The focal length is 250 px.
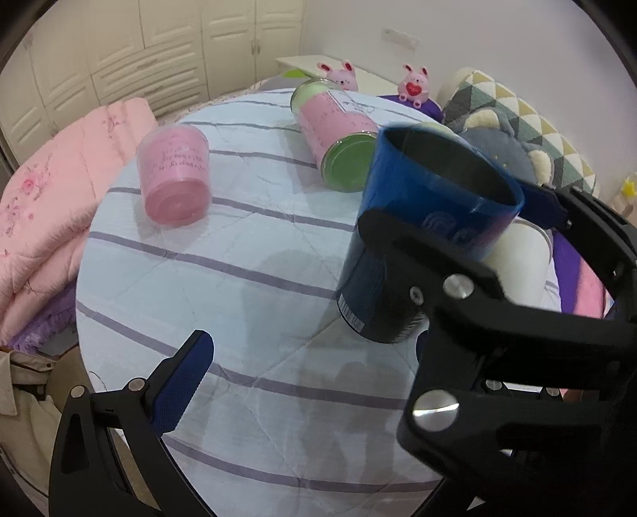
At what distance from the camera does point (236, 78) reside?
142.2cm

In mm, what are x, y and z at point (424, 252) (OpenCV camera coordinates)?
(31, -3, 64)

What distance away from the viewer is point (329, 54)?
50.67 inches

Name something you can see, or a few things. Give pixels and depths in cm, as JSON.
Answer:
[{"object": "round table", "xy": [223, 254], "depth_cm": 17.3}, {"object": "pink cup", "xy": [174, 175], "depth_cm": 14.6}]

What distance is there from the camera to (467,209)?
64mm

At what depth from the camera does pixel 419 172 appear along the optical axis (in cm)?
6.6

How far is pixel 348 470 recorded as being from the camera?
10.5 centimetres

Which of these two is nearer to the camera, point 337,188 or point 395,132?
point 395,132

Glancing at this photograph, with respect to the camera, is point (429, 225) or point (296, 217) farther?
point (296, 217)

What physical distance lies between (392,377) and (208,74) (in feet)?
6.490

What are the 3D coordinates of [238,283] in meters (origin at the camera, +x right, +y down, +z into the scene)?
(-0.052, 0.015, 0.163)

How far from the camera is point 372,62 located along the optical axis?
1091 millimetres

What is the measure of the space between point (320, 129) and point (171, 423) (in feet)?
0.725

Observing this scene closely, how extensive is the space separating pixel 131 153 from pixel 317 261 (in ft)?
2.562

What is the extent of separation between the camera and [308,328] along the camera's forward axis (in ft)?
0.499

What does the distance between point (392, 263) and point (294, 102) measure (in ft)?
0.815

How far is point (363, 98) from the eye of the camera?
0.340 meters

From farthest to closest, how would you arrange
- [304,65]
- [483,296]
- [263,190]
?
[304,65], [263,190], [483,296]
